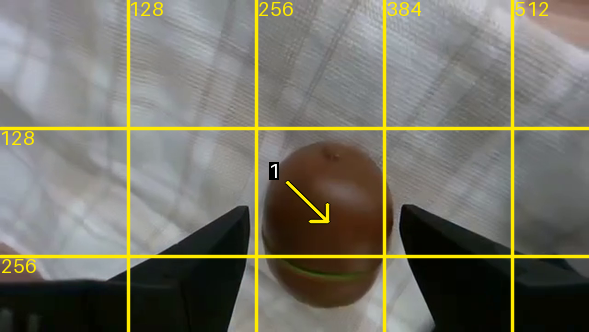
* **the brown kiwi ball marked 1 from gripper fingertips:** 13 millimeters
